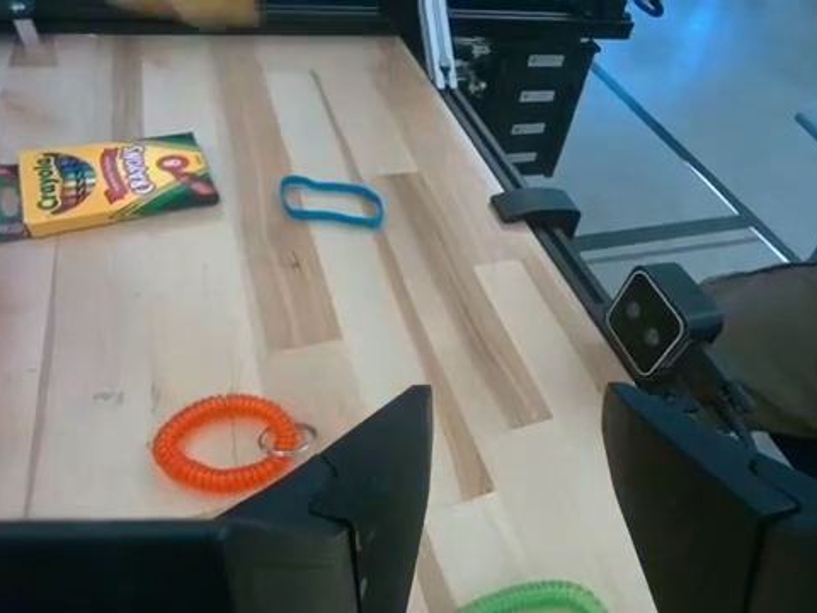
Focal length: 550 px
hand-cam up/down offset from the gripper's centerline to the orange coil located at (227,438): 7.7 centimetres down
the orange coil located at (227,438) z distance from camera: 23.8 centimetres
